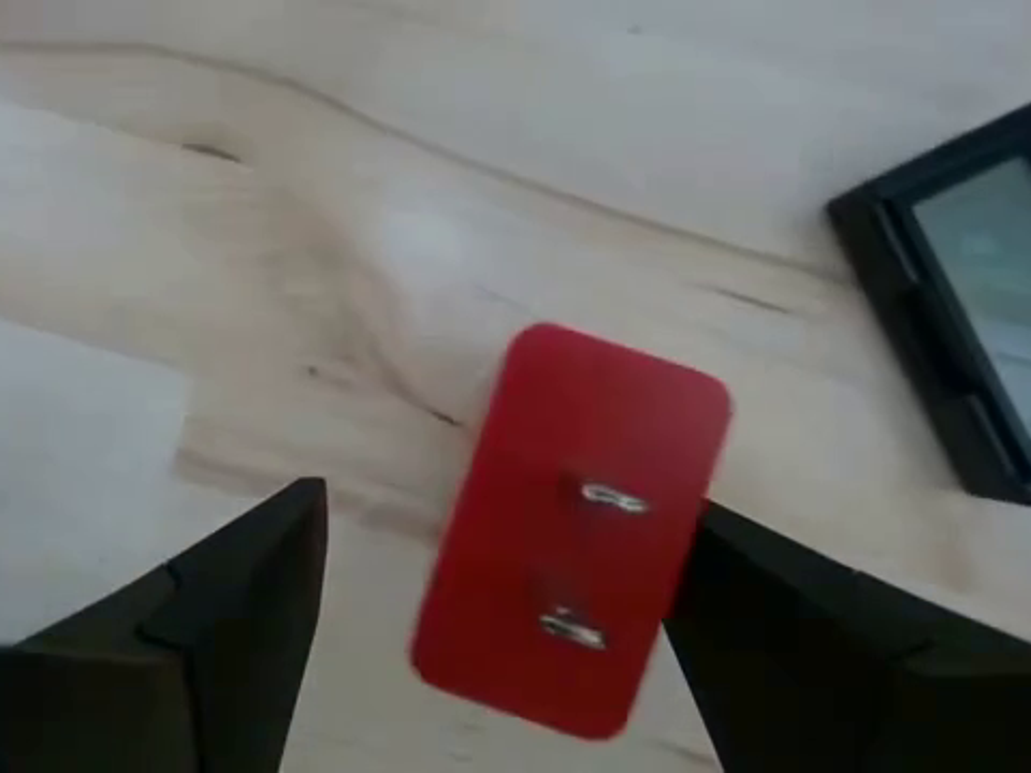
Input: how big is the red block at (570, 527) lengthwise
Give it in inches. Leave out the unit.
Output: 1.8
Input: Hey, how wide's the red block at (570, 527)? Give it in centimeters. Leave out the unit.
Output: 2.8
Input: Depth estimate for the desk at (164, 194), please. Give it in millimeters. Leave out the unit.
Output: 144
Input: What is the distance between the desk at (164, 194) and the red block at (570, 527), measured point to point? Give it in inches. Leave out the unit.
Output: 4.3
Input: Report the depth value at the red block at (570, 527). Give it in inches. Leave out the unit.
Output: 3.2
